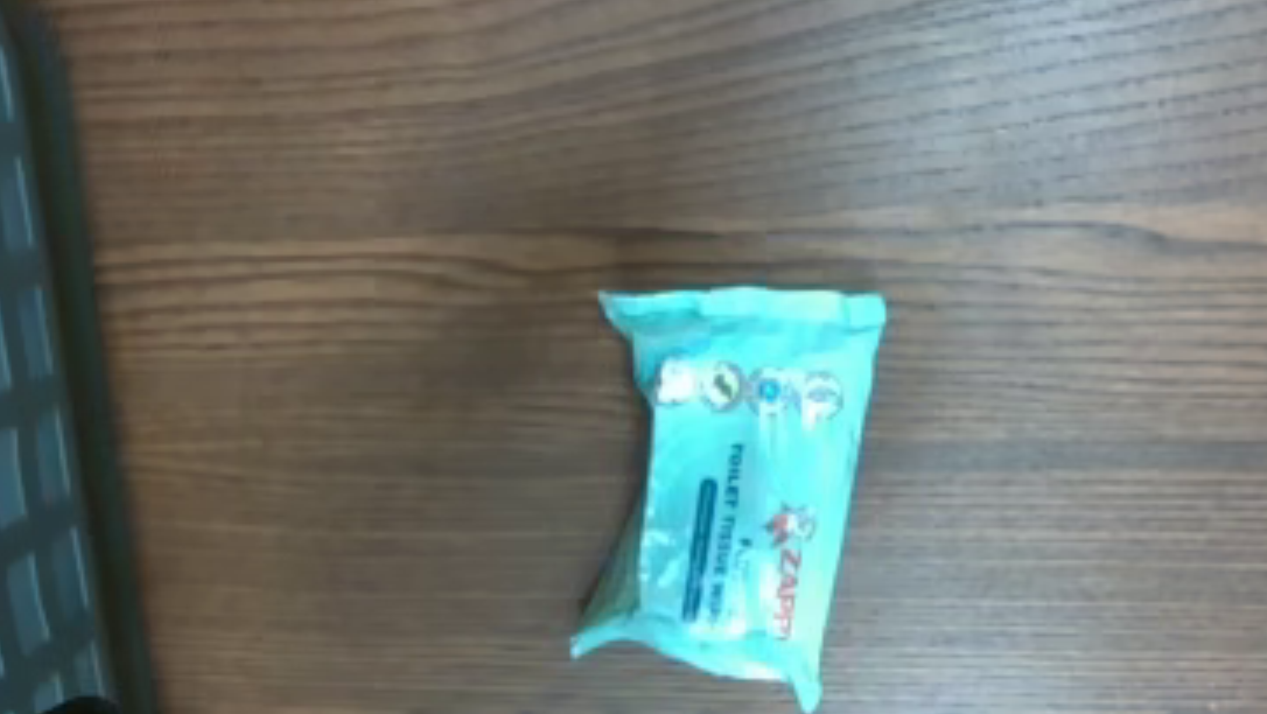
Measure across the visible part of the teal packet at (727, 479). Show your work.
True span ≈ 11.8 cm
Endpoints: (710, 671), (745, 288)
Span in the image = √((745 − 710)² + (671 − 288)²) = 385 px
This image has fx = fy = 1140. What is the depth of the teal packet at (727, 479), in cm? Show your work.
Distance = focal length × true span / span in the image = 1140 × 11.8 / 385 = 34.9 cm
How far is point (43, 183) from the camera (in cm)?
34.2
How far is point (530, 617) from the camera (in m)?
0.379
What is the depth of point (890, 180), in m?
0.343
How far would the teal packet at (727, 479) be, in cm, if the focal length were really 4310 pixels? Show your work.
Distance = focal length × true span / span in the image = 4310 × 11.8 / 385 = 132.1 cm
